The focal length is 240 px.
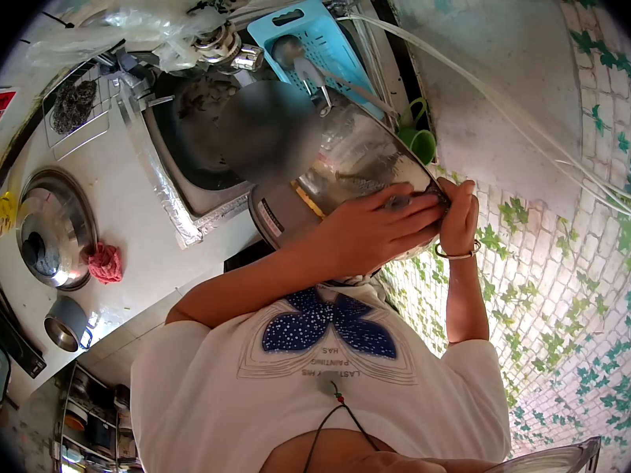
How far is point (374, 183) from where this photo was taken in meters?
0.249

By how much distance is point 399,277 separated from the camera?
130.0cm

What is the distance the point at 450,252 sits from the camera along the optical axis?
26.7 cm

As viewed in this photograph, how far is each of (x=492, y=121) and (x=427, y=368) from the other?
0.472 meters

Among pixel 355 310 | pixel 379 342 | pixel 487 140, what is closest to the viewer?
pixel 379 342

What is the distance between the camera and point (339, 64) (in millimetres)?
497

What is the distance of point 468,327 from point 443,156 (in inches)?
17.79

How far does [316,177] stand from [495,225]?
1.606ft

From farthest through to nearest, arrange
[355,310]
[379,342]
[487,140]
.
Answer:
[487,140], [355,310], [379,342]

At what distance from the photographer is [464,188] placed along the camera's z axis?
0.210m

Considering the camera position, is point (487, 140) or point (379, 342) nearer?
point (379, 342)

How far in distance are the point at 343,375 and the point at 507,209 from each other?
20.09 inches

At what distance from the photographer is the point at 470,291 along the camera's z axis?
0.280 m

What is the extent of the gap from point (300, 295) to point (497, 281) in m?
0.607

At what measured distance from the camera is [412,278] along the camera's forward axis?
3.712ft

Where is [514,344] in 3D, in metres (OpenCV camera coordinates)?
(0.649, 0.342, 0.535)

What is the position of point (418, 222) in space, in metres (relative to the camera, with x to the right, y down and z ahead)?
(0.111, -0.016, 0.247)

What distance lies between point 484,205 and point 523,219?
0.122 meters

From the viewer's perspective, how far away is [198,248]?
518mm

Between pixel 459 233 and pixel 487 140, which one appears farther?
pixel 487 140

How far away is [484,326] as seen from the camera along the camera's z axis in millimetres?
307

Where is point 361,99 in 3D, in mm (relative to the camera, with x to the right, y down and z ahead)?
(112, -347, 535)
